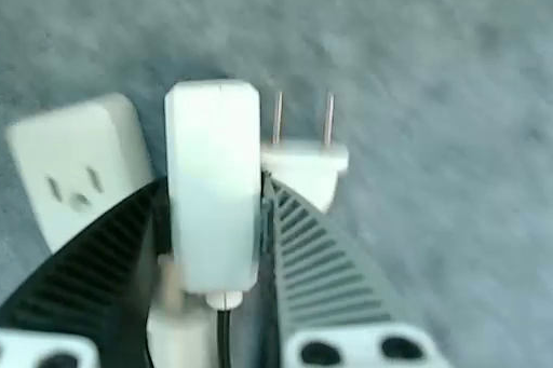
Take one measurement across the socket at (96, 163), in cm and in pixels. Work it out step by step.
Real size ≈ 3.6 cm
Edge pixels: (26, 189), (144, 146)
Size in pixels = sqrt((144 - 26)^2 + (189 - 146)^2) = 126 px
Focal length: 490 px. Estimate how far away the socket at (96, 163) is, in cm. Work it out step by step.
Distance from the camera = focal length * real size / size in pixels = 490 * 3.6 / 126 = 14.0 cm
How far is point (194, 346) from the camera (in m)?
0.135
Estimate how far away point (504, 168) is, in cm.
12.7
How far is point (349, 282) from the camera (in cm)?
9.1
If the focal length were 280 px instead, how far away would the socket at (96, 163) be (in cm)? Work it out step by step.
Distance from the camera = focal length * real size / size in pixels = 280 * 3.6 / 126 = 8.0 cm
